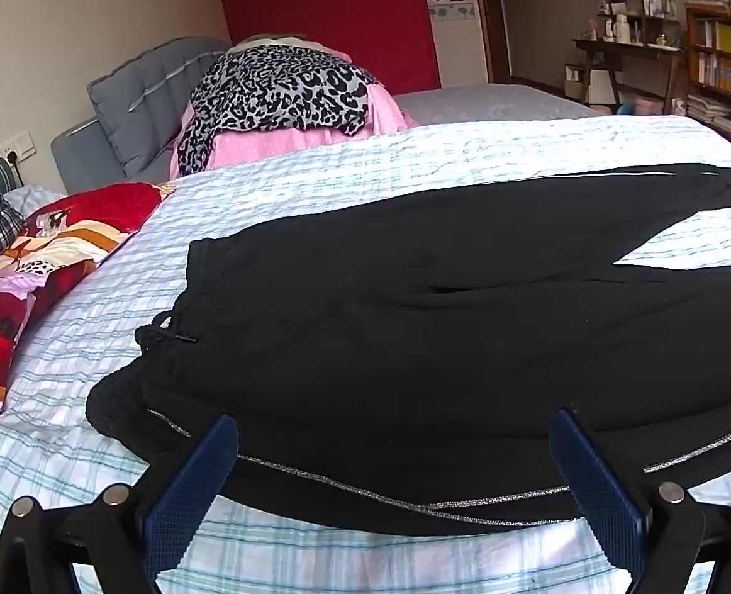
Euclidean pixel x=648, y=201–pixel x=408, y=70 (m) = 3.320
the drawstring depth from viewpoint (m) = 0.318
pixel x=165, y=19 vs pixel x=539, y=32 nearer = pixel x=165, y=19
